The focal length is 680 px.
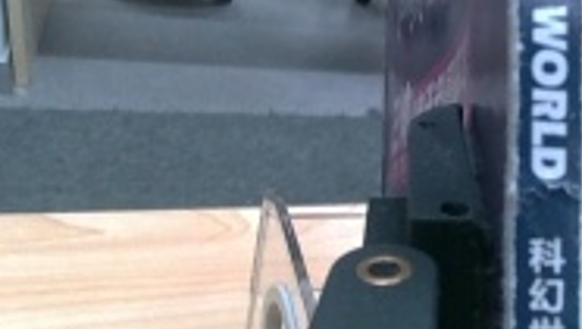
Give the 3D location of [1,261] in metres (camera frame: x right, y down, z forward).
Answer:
(-0.145, 0.049, 0.384)

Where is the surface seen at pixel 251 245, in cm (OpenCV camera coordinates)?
(-2.1, 4.7, 41.4)

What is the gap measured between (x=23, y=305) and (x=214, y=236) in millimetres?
103

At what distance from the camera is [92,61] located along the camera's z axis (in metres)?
1.62

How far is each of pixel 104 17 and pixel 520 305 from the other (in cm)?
182.2

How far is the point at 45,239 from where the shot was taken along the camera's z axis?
40.0 centimetres

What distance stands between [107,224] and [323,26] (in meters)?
1.60

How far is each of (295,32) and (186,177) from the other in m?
0.68

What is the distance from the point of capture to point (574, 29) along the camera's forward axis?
0.194ft

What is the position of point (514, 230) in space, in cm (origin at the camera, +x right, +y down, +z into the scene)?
(2.1, 0.6, 6.1)

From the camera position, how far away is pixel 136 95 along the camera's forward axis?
1.54m

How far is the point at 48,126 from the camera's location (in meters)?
1.42

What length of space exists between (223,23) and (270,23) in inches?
5.01

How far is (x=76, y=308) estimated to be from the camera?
36.6cm

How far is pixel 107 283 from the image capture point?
0.38 meters

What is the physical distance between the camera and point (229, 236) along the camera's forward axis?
418 mm

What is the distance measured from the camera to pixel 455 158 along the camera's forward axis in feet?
0.29

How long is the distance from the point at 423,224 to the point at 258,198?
1.27 m
